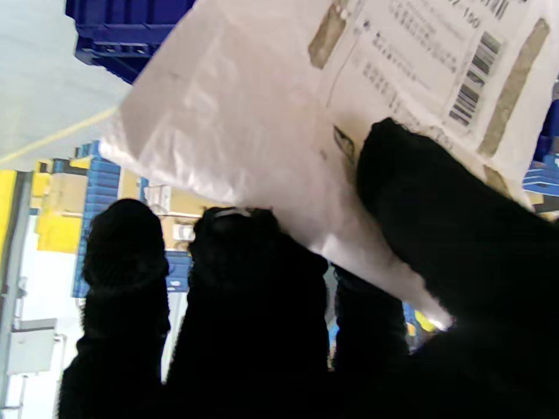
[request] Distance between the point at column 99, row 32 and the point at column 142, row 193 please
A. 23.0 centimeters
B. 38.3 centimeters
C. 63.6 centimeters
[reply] A
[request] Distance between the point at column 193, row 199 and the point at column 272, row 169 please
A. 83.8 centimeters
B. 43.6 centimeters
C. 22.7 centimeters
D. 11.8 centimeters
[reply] B
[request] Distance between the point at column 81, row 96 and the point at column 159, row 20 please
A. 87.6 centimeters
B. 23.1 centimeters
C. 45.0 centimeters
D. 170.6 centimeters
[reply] B
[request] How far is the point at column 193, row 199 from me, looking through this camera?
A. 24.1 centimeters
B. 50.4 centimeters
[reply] B
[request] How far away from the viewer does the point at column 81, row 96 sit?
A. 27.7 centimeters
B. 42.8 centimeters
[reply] B
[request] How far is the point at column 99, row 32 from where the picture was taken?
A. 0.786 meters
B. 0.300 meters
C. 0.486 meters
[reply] B
